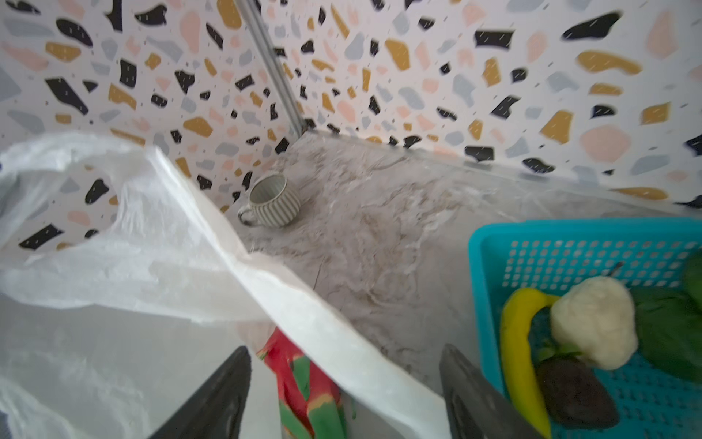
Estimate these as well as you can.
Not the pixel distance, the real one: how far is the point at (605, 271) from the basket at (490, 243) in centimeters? 12.9 cm
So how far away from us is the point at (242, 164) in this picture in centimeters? 70.2 cm
